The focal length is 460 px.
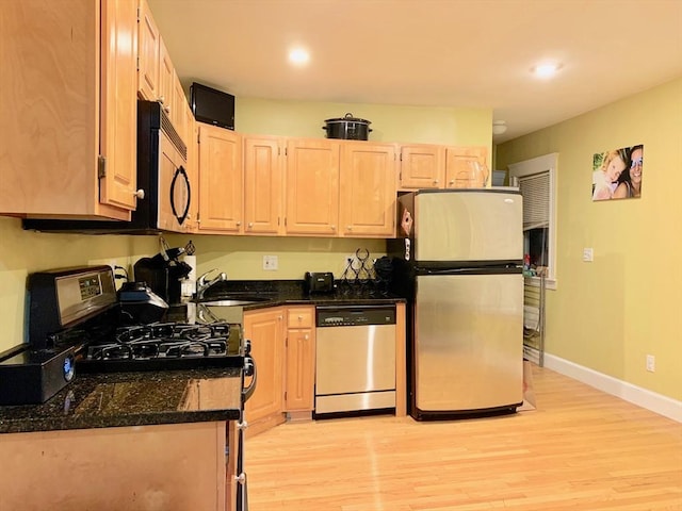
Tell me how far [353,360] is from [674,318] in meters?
2.31

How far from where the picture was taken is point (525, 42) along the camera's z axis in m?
2.64

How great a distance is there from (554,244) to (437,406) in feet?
7.50

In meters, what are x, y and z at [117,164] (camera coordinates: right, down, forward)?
(-0.62, -0.25, 1.26)

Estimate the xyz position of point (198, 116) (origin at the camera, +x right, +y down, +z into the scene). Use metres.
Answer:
(-0.99, -0.97, 3.19)

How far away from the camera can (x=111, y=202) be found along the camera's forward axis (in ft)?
3.99

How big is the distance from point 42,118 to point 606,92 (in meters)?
3.81

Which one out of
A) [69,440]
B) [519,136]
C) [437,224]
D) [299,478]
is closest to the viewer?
[69,440]

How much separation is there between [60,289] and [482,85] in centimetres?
304

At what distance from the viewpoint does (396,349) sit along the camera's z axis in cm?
327

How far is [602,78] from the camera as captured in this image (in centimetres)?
324

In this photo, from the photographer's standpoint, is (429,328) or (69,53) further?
(429,328)

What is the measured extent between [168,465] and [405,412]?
7.91ft

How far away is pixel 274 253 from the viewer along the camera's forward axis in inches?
149

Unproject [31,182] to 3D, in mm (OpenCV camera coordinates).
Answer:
(-773, -182, 1139)

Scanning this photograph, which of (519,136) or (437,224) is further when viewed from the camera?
(519,136)

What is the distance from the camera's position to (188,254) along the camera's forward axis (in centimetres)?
331

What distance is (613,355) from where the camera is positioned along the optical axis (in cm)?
379

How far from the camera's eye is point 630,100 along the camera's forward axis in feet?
11.9

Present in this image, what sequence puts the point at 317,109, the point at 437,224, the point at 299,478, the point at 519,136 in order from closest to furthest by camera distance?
the point at 299,478, the point at 437,224, the point at 317,109, the point at 519,136

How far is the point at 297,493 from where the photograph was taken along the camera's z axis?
231 cm

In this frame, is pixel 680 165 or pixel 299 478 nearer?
pixel 299 478

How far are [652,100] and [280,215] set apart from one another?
2929 millimetres
